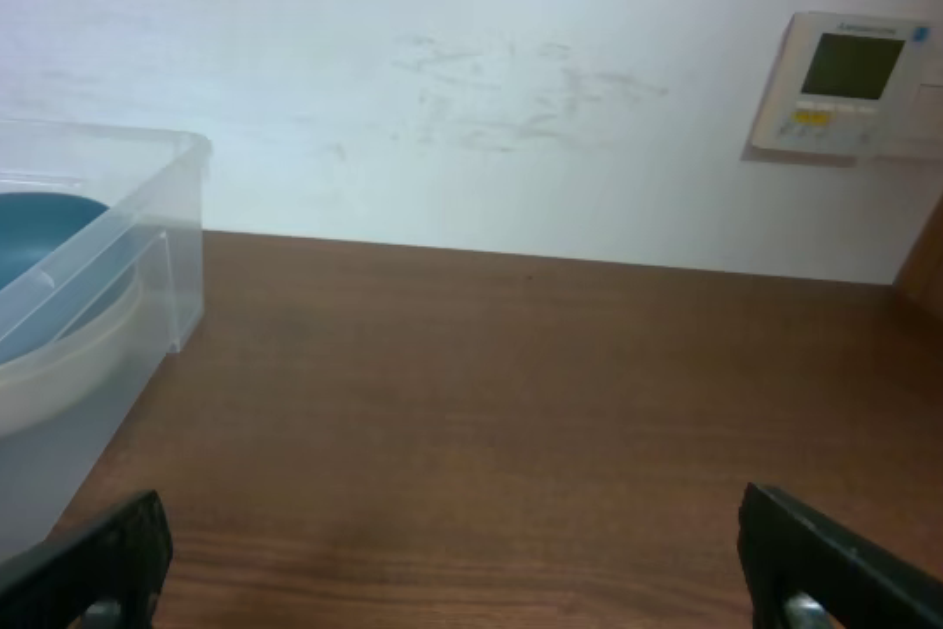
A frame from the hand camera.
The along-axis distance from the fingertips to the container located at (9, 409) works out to 0.123m.
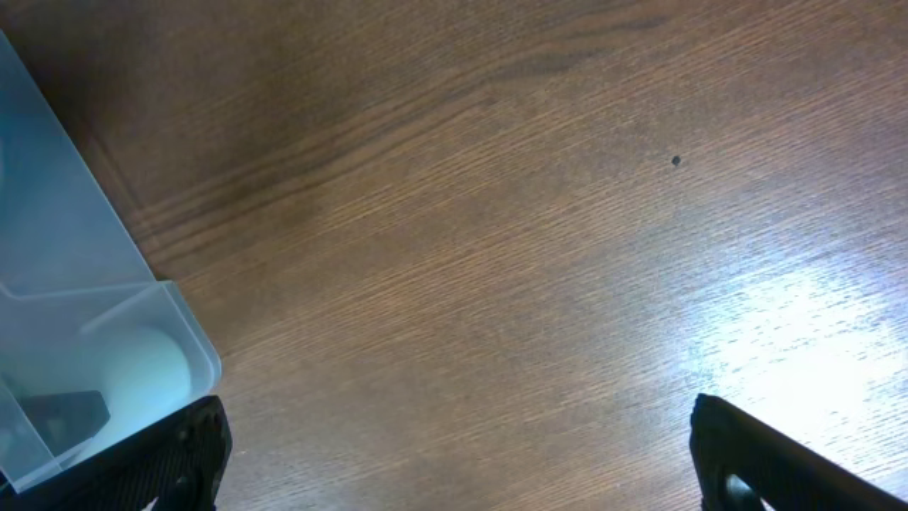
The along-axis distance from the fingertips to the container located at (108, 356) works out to 0.172m.
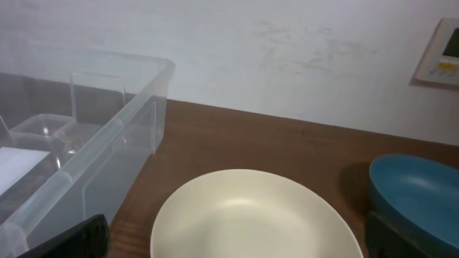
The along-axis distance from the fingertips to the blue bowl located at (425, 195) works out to 0.255m.
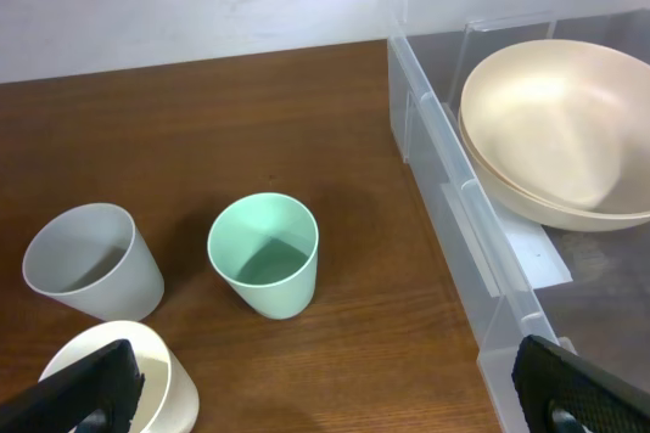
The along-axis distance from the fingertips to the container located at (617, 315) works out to 0.173m.
